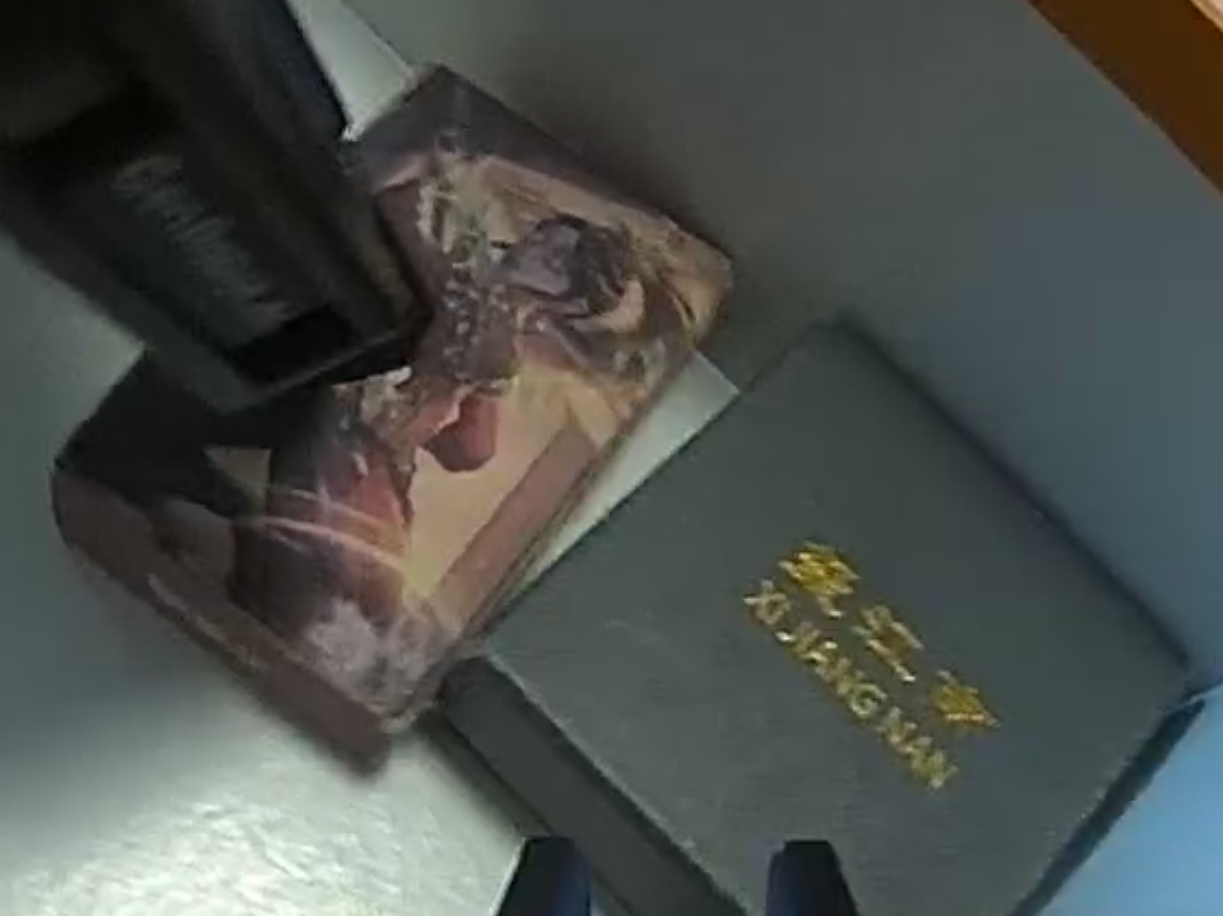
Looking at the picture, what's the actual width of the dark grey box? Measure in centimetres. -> 7.9 centimeters
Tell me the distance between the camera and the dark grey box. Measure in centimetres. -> 21.0 centimeters
